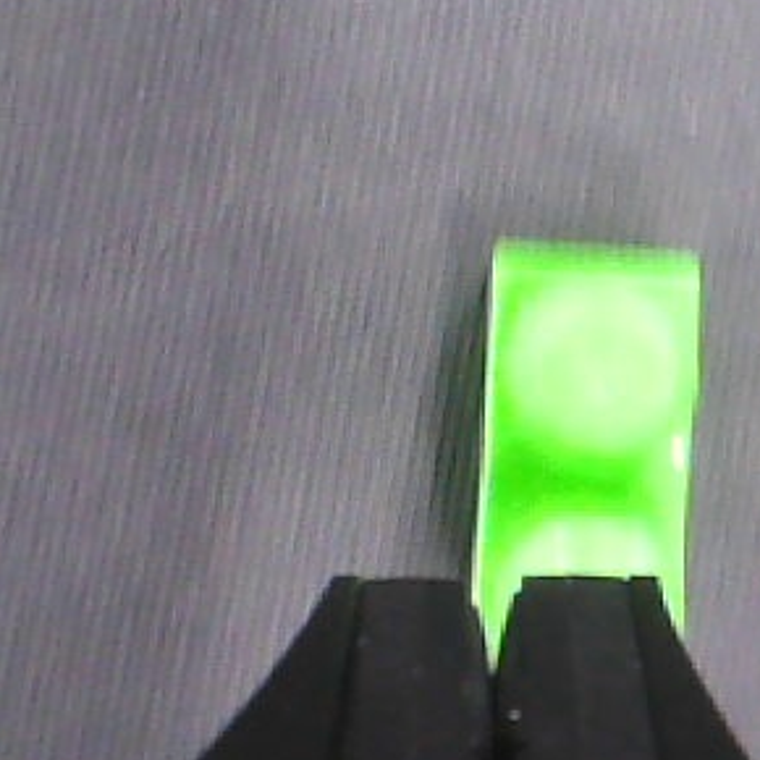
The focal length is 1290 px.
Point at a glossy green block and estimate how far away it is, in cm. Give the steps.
Location: (590, 378)
Edge pixels: (483, 445), (687, 458)
Span in the image = √((687 - 483)² + (458 - 445)²) = 204 px
True span ≈ 2.7 cm
Depth = focal length · true span / span in the image = 1290 · 2.7 / 204 = 17.1 cm
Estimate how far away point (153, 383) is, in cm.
21.3
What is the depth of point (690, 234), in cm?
21.0
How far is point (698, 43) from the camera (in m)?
0.209
